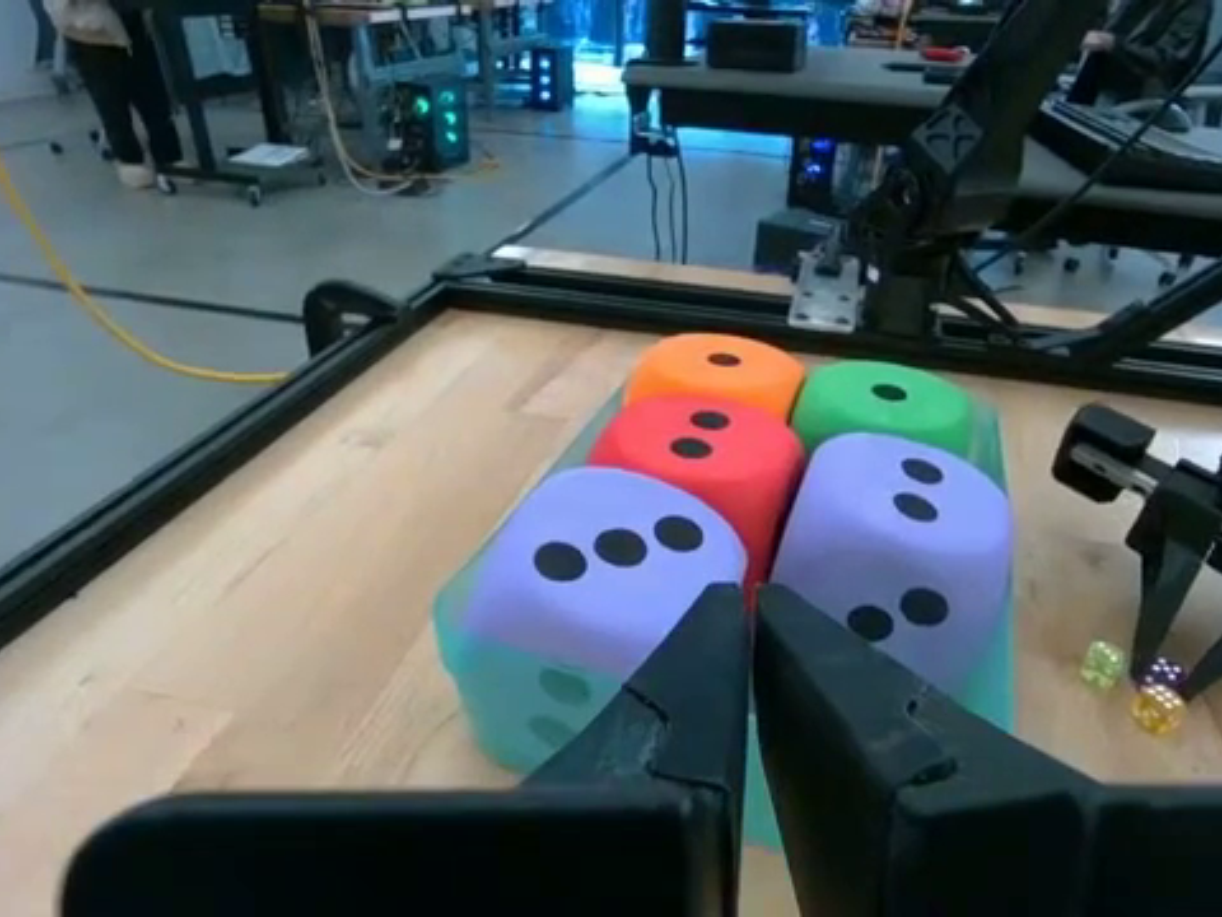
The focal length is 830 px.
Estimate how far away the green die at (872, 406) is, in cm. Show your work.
True span ≈ 8.1 cm
Edges: (798, 403), (973, 412)
Span in the image = √((973 − 798)² + (412 − 403)²) = 175 px
Depth = focal length × true span / span in the image = 830 × 8.1 / 175 = 38.4 cm
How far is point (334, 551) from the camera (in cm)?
40.0
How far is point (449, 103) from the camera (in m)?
4.514
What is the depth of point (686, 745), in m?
0.065
